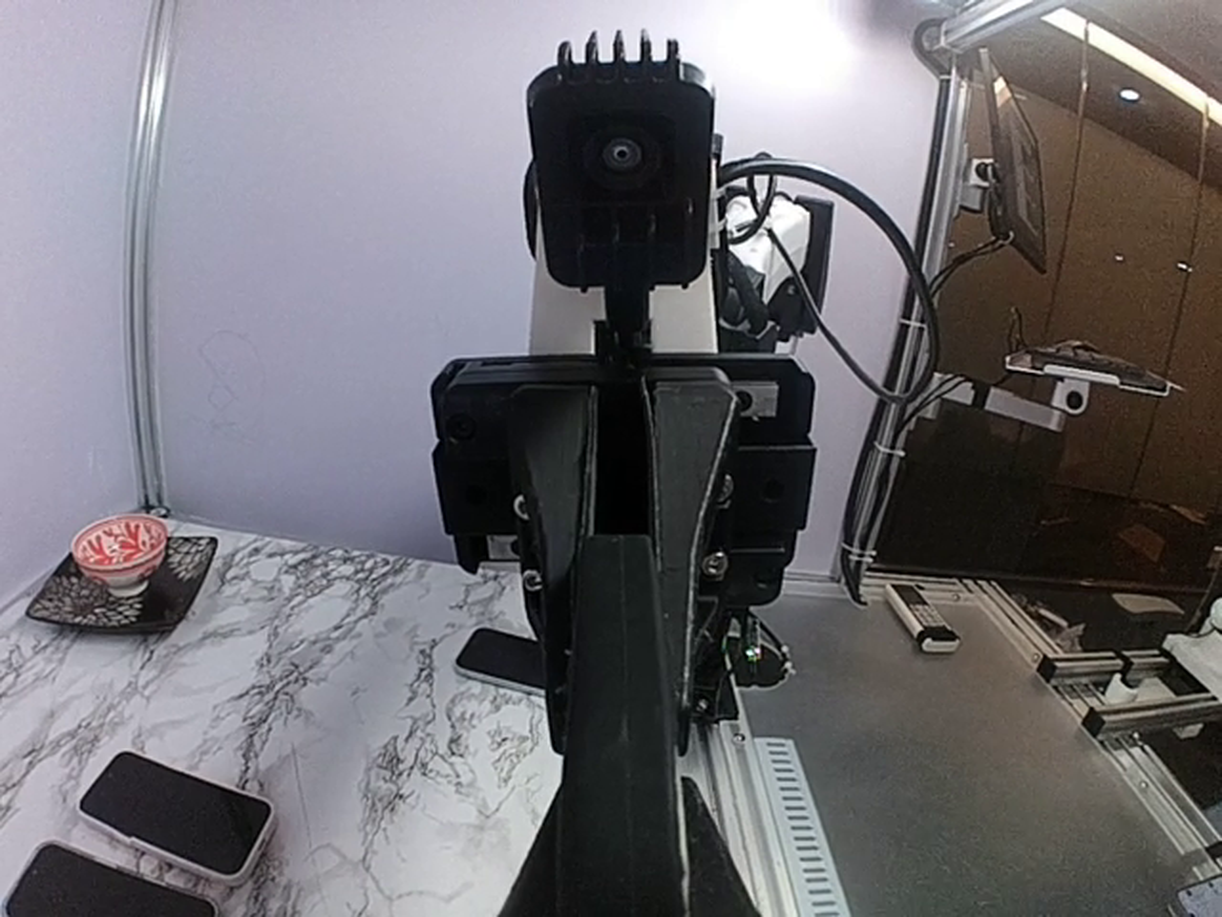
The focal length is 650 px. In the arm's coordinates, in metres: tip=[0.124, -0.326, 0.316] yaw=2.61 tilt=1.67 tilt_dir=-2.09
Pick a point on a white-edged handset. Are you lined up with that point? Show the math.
White-edged handset: at (178, 812)
Going straight down, the gripper lands: below the picture
Offset right in the picture ≈ -0.273 m
Offset up in the picture ≈ 0.165 m
Picture right, in the arm's axes = (cos(yaw), sin(yaw)) = (cos(2.61), sin(2.61)) = (-0.862, 0.507)
Picture up, in the arm's axes = (-sin(yaw), cos(yaw)) = (-0.507, -0.862)
Move = offset right * picture right + offset up * picture up = -0.273 * (-0.862, 0.507) + 0.165 * (-0.507, -0.862) = (0.152, -0.281) m
New position = tip + move = (0.124, -0.326) + (0.152, -0.281) = (0.276, -0.607) m
Length of the move = sqrt(0.152^2 + (-0.281)^2) = 0.319 m
Lined up (within 0.02 m)? 0.319 >= 0.02, so no
